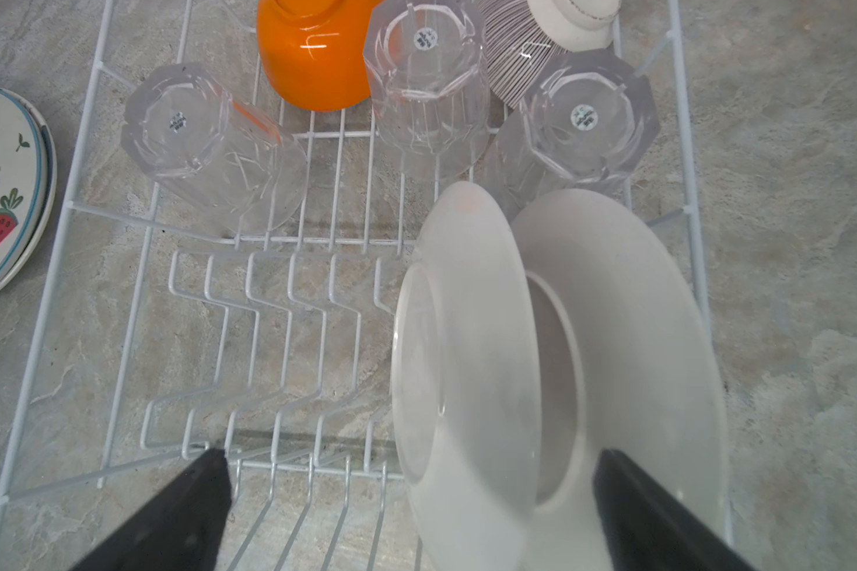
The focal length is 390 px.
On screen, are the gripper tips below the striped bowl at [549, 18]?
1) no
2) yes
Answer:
2
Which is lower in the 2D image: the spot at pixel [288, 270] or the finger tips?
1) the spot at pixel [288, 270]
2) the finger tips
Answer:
2
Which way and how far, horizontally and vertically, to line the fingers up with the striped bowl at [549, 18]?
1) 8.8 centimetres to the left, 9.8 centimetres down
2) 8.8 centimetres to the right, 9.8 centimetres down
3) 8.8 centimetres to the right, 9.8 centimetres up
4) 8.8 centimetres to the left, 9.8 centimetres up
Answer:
3
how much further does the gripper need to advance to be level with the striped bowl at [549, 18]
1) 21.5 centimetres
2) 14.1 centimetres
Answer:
1
